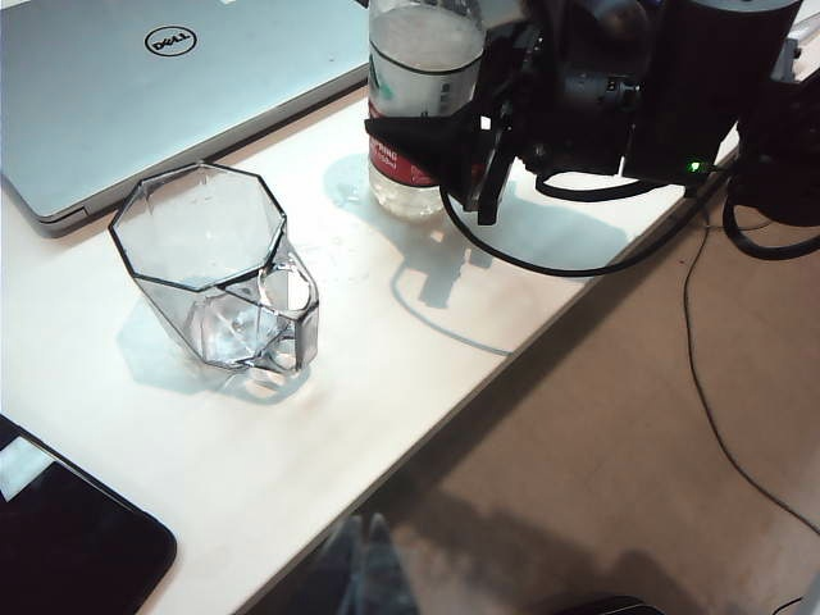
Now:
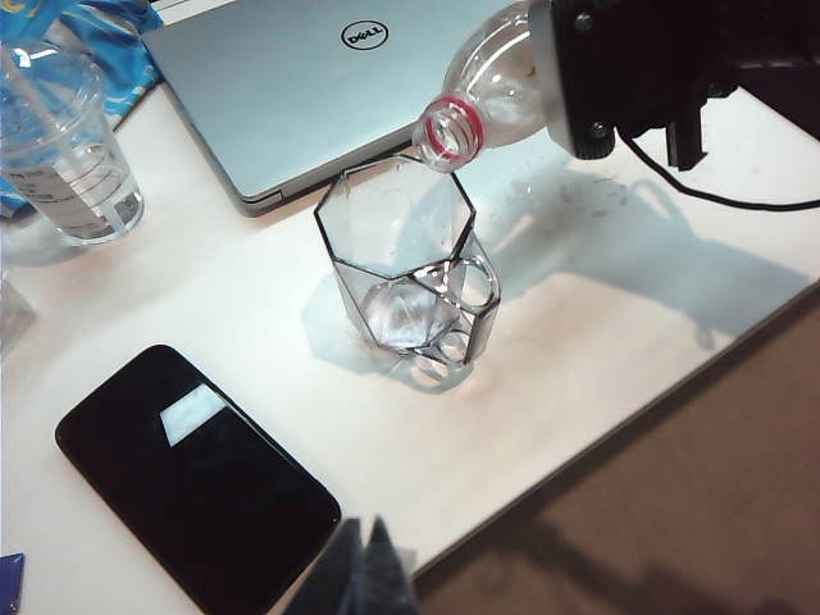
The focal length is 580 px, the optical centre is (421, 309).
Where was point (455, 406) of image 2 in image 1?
[293, 414]
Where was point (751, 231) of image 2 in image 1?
[556, 219]
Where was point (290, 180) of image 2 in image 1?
[94, 194]
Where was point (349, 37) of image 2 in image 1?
[153, 44]
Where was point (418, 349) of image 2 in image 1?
[249, 361]
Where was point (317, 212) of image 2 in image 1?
[112, 227]
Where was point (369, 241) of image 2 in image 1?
[182, 254]
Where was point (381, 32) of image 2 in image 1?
[188, 38]
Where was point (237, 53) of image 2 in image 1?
[27, 62]
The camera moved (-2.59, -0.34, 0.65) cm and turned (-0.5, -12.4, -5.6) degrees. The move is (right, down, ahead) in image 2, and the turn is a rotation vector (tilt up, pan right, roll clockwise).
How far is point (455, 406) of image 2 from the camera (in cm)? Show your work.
In image 1: (293, 414)
Lens distortion: small
Corrected for the turn = (293, 414) rotated by (0.5, 12.4, 5.6) degrees = (411, 400)
Disparity in x = 411 - 455 = -44 px
Pixels from centre = 411 - 421 = -10 px
Depth = (focal length · move right - pixels from centre · move ahead) / disparity = (580 · (-2.59) - (-10) · 0.65) / (-44) = (-1502.2 - (-6.5)) / (-44) = -1495.7 / (-44) = 34.0 cm
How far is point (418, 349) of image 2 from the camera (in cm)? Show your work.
In image 1: (249, 361)
Lens distortion: small
Corrected for the turn = (249, 361) rotated by (0.5, 12.4, 5.6) degrees = (375, 344)
Disparity in x = 375 - 418 = -43 px
Pixels from centre = 375 - 421 = -46 px
Depth = (focal length · move right - pixels from centre · move ahead) / disparity = (580 · (-2.59) - (-46) · 0.65) / (-43) = (-1502.2 - (-29.9)) / (-43) = -1472.3 / (-43) = 34.2 cm
